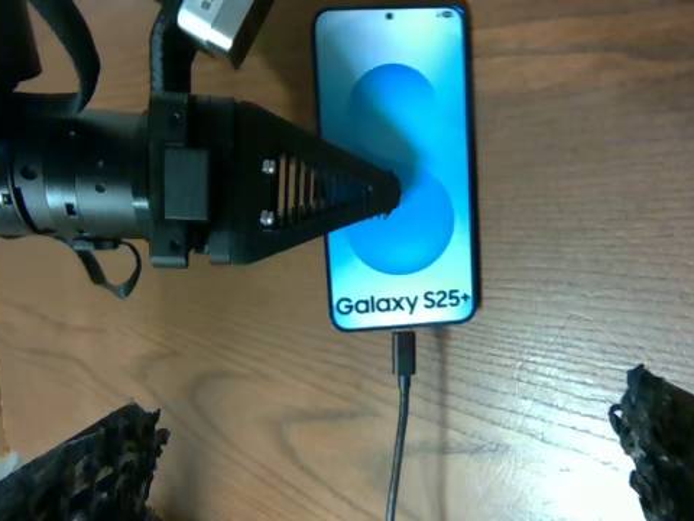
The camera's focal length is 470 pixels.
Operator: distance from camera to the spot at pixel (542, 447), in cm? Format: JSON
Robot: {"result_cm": 22.8}
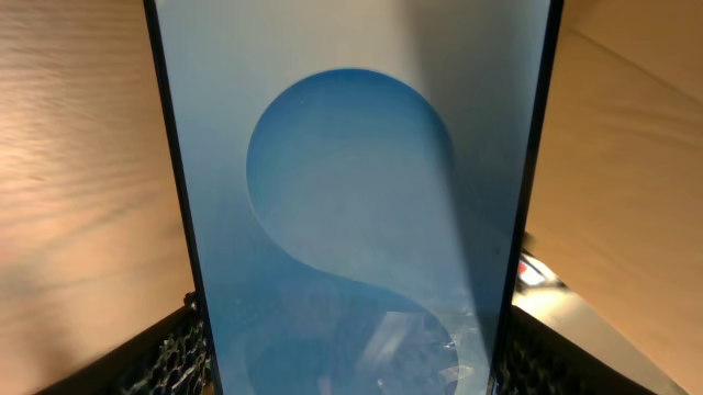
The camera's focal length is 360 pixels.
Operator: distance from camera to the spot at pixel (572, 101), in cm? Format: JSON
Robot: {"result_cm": 68.8}
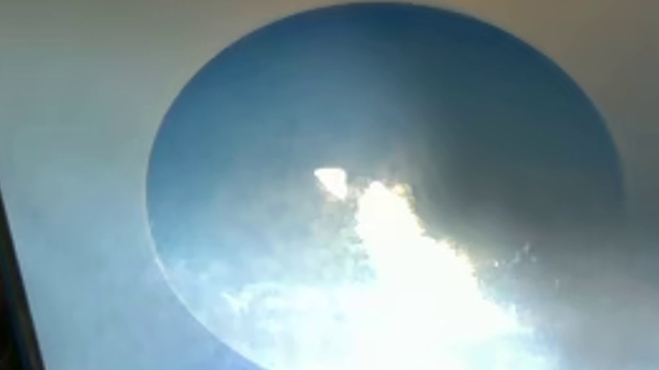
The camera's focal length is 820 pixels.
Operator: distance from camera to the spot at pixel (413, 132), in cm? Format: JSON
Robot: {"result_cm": 7.0}
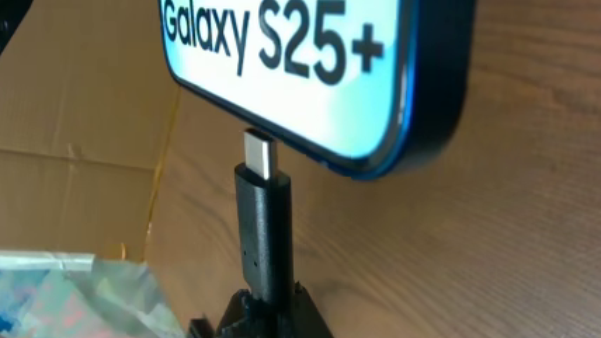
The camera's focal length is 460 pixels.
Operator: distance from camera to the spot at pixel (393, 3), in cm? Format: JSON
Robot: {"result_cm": 4.1}
